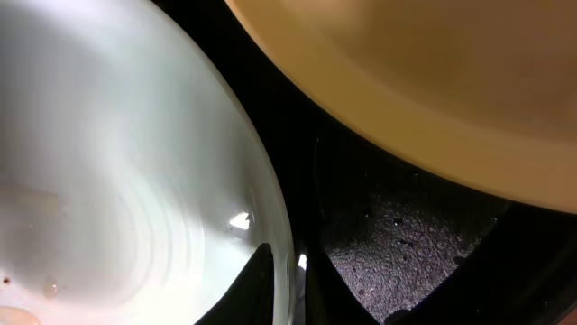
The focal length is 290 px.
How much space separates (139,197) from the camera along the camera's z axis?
10.4 cm

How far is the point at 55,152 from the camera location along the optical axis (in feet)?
0.343

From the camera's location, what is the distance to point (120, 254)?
0.113m

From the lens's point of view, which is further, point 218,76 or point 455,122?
point 218,76

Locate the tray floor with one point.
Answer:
(397,244)

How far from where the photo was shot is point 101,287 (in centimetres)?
11.8

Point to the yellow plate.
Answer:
(433,82)

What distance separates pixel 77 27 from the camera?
0.088 m

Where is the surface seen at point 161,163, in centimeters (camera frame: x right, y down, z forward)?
(-4.2, 0.1, 9.9)

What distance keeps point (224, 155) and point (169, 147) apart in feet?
0.064

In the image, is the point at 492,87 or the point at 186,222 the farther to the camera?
the point at 186,222

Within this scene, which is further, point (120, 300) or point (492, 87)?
point (120, 300)

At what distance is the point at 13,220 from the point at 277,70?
12.0 cm

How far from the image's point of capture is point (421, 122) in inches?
2.46

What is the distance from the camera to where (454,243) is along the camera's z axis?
0.095 metres

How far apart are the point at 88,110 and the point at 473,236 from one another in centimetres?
13.4

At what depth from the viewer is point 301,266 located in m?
0.098

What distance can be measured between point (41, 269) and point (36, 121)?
62 millimetres

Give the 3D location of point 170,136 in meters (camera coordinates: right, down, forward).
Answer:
(-0.037, -0.008, 0.095)
